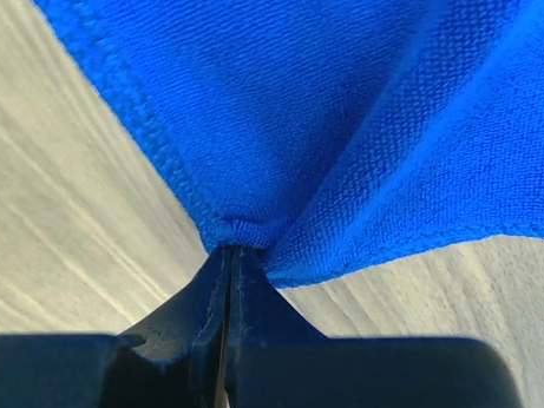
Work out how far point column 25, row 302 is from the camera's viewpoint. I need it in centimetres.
17.5 cm.

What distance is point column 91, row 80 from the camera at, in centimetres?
11.7 cm.

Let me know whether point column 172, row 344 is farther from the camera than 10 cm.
No.

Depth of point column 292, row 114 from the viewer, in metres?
0.126 m.

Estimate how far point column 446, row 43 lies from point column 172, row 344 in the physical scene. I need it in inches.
3.6 in.

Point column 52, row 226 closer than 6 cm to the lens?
No.

